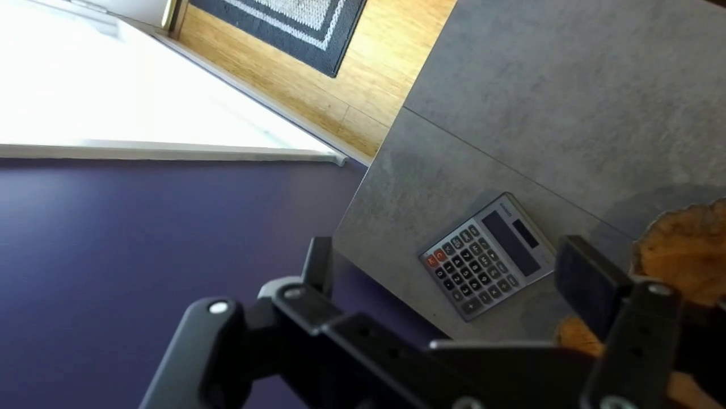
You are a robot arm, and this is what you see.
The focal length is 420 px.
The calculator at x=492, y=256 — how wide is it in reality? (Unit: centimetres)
About 14.3 centimetres across.
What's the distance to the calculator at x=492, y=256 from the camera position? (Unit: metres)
Roughly 0.503 metres from the viewpoint.
